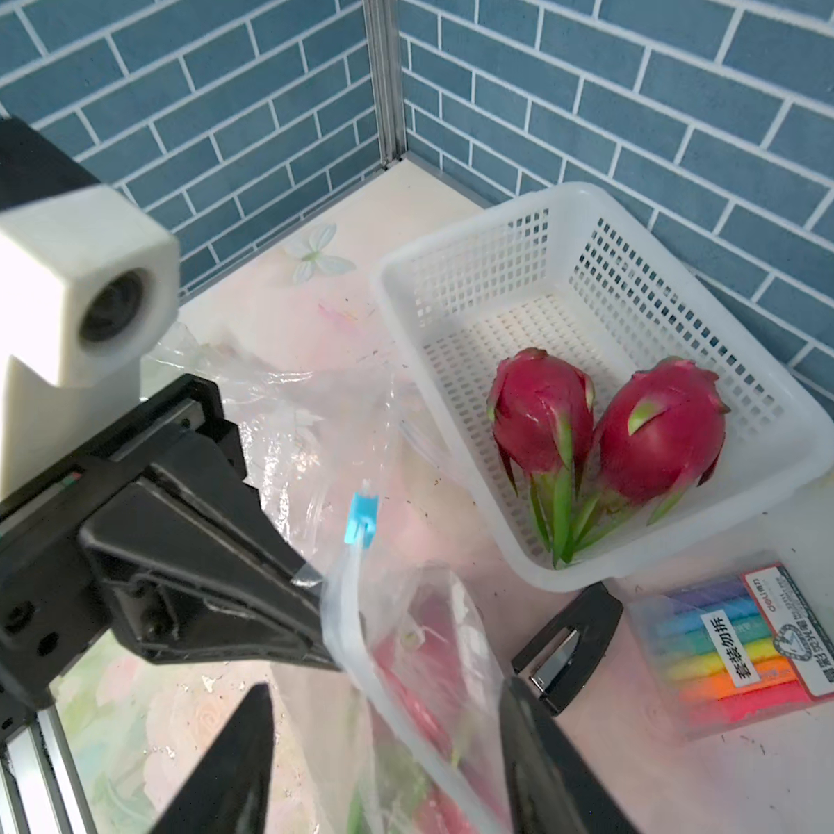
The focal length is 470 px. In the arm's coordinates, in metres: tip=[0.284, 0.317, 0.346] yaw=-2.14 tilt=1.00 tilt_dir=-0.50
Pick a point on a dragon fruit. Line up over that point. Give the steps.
Dragon fruit: pixel (541, 397)
Where the gripper would land: (418, 725)
Offset right in the image ≈ 0.117 m
Offset up in the image ≈ 0.226 m
Image right, in the arm's axes = (cos(yaw), sin(yaw)) = (cos(-2.14), sin(-2.14)) = (-0.539, -0.842)
Image up, in the arm's axes = (-sin(yaw), cos(yaw)) = (0.842, -0.539)
Move = offset right × image right + offset up × image up = 0.117 × (-0.539, -0.842) + 0.226 × (0.842, -0.539) = (0.127, -0.220) m
Target = tip + move = (0.284, 0.317) + (0.127, -0.220) = (0.411, 0.097) m
Length of the move = √(0.127² + (-0.220)²) = 0.254 m
Lined up already (within 0.02 m)? 0.254 ≥ 0.02, so no
